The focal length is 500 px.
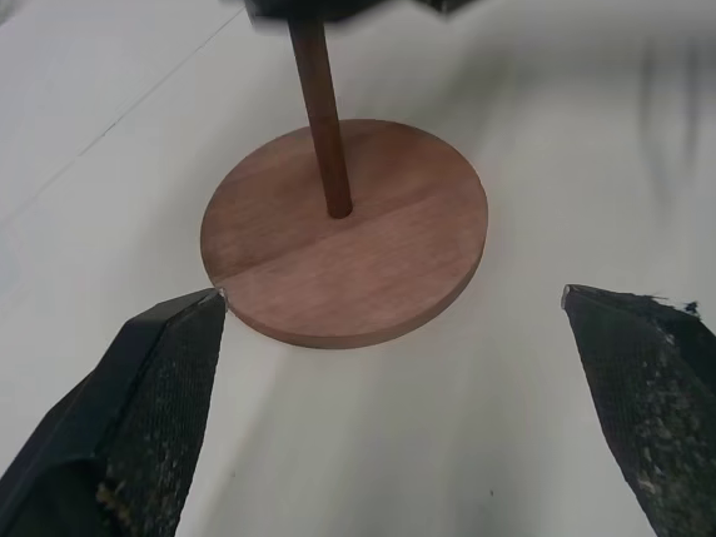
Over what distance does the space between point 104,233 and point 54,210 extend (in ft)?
0.150

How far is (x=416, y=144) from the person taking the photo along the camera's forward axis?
26.1 cm

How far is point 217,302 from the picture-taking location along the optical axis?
0.100 metres

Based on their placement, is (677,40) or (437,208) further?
(677,40)

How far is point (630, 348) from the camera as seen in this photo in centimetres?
8.0

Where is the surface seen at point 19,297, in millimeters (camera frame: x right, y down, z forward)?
(-172, 15, 247)

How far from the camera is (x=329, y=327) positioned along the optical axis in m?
0.204

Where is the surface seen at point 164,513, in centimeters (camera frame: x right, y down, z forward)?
(-2.8, 3.6, 7.1)

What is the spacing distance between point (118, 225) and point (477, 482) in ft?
0.727

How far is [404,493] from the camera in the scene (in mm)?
170

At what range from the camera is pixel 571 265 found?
8.50 inches

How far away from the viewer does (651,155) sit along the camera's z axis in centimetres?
24.7

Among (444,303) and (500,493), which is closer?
(500,493)

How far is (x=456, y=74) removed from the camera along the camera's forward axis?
12.14 inches

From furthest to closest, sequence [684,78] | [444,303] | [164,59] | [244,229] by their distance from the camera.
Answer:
[164,59], [684,78], [244,229], [444,303]

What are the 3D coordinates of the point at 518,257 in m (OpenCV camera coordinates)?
(0.072, -0.005, 0.222)

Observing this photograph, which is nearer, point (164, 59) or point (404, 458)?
point (404, 458)

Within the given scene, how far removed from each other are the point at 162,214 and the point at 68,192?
0.242 ft

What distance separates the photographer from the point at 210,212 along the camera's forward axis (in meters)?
0.253

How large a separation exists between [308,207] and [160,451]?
7.20 inches

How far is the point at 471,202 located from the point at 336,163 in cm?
6.8

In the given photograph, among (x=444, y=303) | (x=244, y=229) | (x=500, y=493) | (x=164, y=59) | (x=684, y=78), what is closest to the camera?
(x=500, y=493)

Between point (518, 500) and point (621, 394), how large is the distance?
3.87 inches
